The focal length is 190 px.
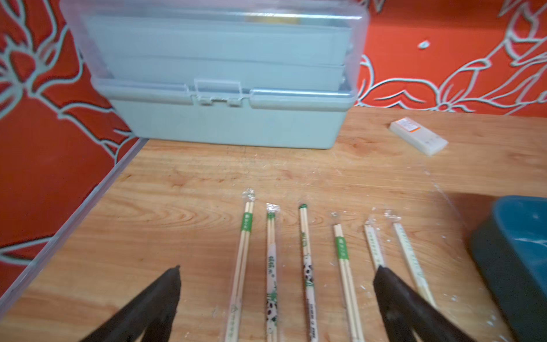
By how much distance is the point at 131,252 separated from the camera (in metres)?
0.255

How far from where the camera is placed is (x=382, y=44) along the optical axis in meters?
0.424

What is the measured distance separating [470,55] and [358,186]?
1.333 feet

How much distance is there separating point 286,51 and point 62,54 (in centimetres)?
34.9

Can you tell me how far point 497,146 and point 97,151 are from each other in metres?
0.795

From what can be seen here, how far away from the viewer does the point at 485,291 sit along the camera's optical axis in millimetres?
225

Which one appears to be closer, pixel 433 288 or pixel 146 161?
pixel 433 288

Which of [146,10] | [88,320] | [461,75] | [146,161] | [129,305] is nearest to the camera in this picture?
[129,305]

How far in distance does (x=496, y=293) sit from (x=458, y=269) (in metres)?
0.034

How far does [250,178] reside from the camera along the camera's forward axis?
1.098 ft

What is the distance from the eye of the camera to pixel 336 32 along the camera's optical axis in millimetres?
260

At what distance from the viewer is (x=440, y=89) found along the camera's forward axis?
0.470m

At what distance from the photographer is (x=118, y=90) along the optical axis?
0.992 ft

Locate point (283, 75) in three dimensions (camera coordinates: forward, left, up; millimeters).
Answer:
(292, -16, 135)

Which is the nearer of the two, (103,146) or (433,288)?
(433,288)

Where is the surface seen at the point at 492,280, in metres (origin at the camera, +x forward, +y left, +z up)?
(0.216, -0.244, -0.114)

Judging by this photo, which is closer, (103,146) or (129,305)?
(129,305)

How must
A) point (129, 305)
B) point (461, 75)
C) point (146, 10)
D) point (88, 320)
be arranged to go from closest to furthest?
1. point (129, 305)
2. point (88, 320)
3. point (146, 10)
4. point (461, 75)

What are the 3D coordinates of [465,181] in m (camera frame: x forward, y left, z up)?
(0.332, -0.331, -0.016)

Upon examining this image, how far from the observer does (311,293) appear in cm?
22.0

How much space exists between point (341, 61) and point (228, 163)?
23.9 centimetres

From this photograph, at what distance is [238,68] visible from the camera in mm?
289

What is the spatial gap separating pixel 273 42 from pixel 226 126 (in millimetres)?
146
